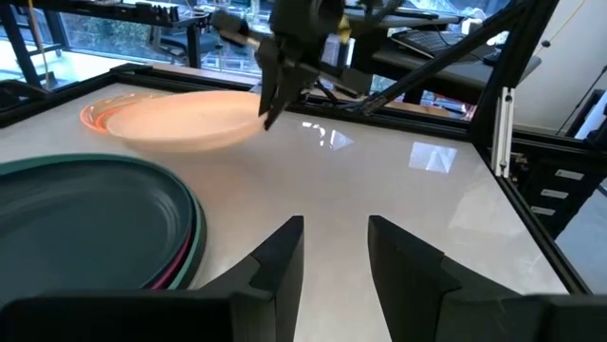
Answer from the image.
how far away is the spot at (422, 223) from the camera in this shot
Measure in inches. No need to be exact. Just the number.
14
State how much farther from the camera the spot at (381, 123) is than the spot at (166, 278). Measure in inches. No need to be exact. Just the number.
14
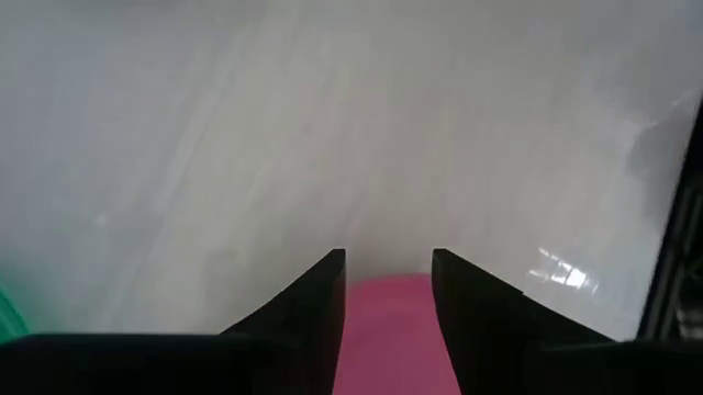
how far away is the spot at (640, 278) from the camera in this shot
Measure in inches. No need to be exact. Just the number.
10
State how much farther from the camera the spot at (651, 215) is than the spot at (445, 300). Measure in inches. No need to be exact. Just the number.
7
